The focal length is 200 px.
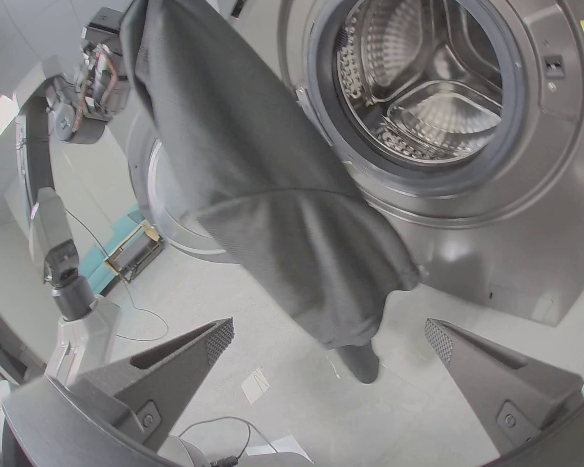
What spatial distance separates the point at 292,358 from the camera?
1.784 feet

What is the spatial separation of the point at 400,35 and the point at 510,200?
18.08 inches

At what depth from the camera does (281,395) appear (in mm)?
469

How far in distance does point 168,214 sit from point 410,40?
701mm

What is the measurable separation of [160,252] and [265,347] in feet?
8.447

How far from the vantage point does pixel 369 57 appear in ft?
1.379

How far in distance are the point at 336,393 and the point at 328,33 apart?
68.8 cm

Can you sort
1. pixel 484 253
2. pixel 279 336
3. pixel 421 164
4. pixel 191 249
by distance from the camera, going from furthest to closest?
pixel 279 336
pixel 191 249
pixel 421 164
pixel 484 253

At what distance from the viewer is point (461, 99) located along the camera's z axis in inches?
12.35

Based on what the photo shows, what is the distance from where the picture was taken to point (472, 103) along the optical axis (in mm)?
298

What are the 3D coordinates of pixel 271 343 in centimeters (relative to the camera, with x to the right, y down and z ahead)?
(-7.3, 35.5, 63.2)

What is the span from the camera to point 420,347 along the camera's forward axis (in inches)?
13.78

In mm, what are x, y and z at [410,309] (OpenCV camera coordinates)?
(279, 189, 432)

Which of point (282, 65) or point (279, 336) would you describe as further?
point (279, 336)

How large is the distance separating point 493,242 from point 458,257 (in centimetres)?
8.6

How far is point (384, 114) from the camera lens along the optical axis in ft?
1.693

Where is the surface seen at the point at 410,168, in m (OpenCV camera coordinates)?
(0.216, -0.118, 0.325)

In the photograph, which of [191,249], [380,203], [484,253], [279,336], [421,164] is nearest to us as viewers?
[484,253]

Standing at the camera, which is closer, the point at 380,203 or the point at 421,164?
the point at 421,164

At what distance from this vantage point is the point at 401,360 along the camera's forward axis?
35.9 cm

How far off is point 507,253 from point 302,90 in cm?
45.8

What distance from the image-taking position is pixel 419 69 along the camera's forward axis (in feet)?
1.110
